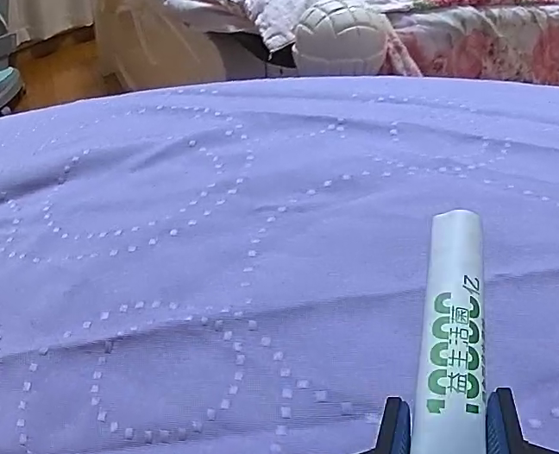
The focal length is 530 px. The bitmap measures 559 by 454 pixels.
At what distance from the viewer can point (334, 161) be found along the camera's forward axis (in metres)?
0.27

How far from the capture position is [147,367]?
0.18 m

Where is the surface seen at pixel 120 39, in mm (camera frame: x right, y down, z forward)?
(-606, -660, 1764)

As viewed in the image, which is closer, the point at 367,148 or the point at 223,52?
the point at 367,148

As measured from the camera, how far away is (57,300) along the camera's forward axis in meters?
0.21

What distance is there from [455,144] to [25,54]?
283.3cm

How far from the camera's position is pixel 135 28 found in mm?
1465

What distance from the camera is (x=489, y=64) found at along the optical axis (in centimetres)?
63.8

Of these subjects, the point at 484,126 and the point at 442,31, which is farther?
the point at 442,31

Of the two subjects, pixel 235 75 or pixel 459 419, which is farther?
pixel 235 75

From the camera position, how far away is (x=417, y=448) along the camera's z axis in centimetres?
10.4

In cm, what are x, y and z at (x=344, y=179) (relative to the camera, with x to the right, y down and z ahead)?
(3.2, -2.3, 25.9)

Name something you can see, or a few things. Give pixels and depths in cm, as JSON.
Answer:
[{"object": "white tube", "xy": [451, 359], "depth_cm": 11.6}]

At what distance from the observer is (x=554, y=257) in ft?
0.67

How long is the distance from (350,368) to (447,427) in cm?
7.1

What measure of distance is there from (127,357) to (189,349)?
0.03 meters

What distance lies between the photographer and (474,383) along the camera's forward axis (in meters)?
0.11

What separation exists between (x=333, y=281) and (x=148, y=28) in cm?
123.7
